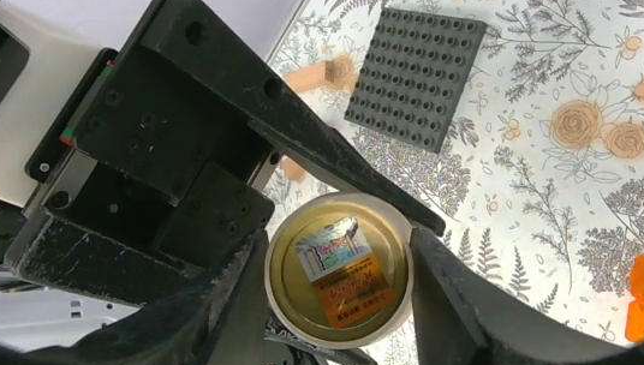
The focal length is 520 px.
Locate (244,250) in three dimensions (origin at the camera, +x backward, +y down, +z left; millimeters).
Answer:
(-123, 16, 18)

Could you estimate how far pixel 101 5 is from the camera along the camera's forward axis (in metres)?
0.630

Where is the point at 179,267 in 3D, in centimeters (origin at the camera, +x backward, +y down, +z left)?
(-18.3, 2.9, 4.9)

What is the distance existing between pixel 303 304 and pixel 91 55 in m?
0.108

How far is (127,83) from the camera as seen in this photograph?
0.556ft

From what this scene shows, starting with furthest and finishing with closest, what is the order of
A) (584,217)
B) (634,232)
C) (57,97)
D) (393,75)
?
(393,75)
(584,217)
(634,232)
(57,97)

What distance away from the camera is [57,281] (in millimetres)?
159

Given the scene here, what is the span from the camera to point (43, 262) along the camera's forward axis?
156mm

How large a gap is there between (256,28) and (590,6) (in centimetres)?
46.8

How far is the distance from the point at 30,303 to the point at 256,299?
0.429m

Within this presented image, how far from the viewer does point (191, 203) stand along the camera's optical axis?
203 millimetres

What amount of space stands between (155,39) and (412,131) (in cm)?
36.8

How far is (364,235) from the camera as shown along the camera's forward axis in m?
0.142

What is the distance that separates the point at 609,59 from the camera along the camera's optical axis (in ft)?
1.276

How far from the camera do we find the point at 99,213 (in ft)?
0.612

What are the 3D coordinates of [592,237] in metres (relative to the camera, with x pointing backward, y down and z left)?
(-0.379, 0.041, -0.202)

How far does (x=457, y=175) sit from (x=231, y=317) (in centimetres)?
40.1

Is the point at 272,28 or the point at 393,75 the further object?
the point at 272,28

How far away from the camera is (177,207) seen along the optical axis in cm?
20.1

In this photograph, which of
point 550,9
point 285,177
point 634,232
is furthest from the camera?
point 285,177

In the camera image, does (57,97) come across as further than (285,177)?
No

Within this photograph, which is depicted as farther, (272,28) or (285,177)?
(272,28)
